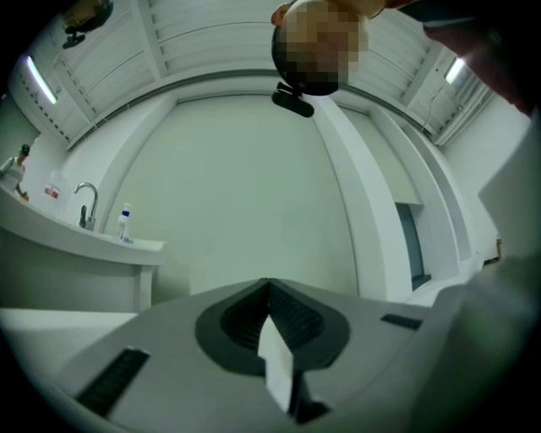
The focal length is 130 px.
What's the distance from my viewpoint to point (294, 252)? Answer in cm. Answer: 55.2
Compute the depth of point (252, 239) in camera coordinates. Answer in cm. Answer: 55.7
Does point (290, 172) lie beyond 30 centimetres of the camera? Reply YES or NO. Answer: YES
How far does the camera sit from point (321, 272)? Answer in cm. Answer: 52.6
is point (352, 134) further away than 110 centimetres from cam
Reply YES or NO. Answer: NO
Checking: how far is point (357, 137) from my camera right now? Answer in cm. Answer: 69.7
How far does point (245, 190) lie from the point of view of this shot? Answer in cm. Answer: 64.8
